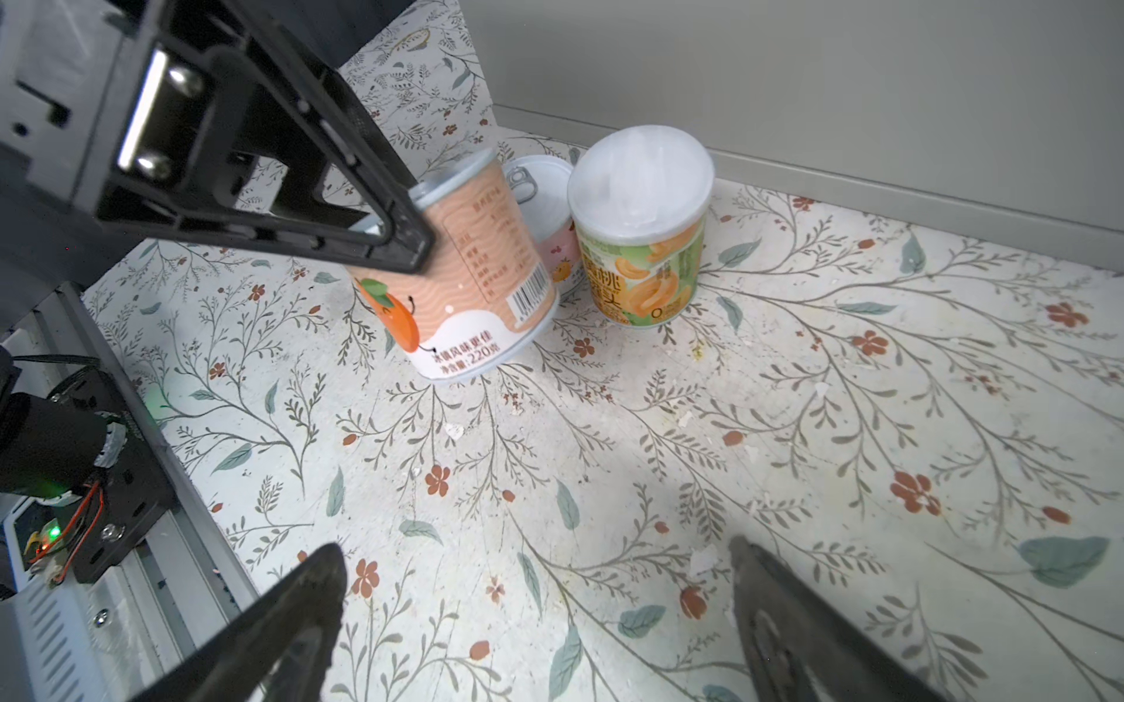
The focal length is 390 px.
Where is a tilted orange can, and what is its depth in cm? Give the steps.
Location: (481, 285)
Opposite edges: (374, 312), (530, 237)
Apparent span = √((530 - 374)² + (312 - 237)²) = 173 px
Real span ≈ 6.5 cm
Depth = focal length × real span / apparent span = 390 × 6.5 / 173 = 14.7 cm
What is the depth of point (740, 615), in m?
0.091
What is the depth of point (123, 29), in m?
0.087
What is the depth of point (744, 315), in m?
0.248
